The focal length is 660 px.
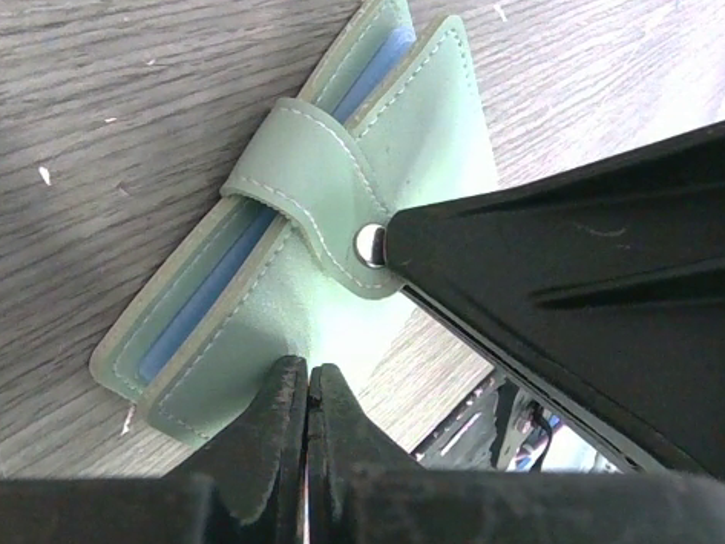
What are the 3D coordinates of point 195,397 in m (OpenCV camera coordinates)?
(-0.032, 0.024, 0.126)

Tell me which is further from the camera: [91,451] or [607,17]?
[607,17]

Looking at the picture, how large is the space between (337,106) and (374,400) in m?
0.121

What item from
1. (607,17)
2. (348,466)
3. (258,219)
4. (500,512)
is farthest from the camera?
(607,17)

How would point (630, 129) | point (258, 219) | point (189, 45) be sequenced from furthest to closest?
point (630, 129) > point (258, 219) > point (189, 45)

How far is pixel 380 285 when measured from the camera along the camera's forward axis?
143mm

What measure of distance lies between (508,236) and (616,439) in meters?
0.043

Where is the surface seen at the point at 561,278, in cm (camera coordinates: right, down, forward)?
(3.6, 0.1, 12.4)

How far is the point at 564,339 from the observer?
120 mm

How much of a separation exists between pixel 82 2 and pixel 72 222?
3.3cm

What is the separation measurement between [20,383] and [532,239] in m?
0.096

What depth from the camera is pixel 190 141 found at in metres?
0.118

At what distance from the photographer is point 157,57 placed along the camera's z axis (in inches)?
4.17

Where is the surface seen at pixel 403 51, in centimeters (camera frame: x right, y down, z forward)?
(0.9, -4.8, 14.7)

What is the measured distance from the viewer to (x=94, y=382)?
0.121 meters

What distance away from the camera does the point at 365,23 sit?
0.141m

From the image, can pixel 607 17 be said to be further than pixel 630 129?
No

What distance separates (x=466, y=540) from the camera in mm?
32

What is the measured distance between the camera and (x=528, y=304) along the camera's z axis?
0.409 ft

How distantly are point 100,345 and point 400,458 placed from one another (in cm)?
6.1

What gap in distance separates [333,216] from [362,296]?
0.78 inches

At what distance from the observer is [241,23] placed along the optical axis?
0.118m

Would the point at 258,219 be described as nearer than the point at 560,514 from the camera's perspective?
No
